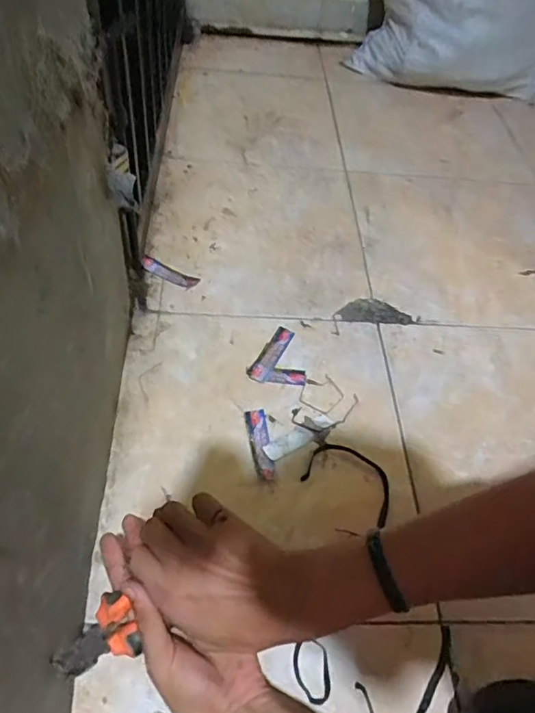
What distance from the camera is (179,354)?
2.302ft

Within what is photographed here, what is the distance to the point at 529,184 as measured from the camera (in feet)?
3.419

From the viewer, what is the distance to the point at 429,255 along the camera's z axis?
0.887 metres

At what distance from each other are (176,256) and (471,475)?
0.519 metres

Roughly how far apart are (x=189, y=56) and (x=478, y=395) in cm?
105.5

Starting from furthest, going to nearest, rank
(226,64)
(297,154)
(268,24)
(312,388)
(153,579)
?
(268,24) > (226,64) > (297,154) > (312,388) > (153,579)

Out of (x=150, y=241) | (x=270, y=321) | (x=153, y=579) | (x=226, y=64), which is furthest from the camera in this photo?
(x=226, y=64)

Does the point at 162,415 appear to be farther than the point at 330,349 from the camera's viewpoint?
No

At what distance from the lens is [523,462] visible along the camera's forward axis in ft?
2.091

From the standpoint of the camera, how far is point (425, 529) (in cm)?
37.0

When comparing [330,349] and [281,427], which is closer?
[281,427]

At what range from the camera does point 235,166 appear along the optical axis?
3.345 feet

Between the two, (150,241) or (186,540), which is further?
(150,241)

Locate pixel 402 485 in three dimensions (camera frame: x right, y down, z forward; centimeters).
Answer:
(15.6, 14.9, 61.4)

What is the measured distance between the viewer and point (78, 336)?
1.388ft

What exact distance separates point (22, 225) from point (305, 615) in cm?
31.6

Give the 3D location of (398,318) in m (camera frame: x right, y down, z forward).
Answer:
(0.194, -0.056, 0.785)

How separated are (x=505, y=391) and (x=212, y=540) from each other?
1.586 feet

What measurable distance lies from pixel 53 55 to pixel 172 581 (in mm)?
372

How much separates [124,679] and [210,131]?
951mm

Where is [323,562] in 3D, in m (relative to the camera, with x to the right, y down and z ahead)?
(0.042, 0.153, 0.396)

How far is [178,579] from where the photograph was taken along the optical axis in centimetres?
40.3

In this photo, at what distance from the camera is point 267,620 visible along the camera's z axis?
15.11 inches
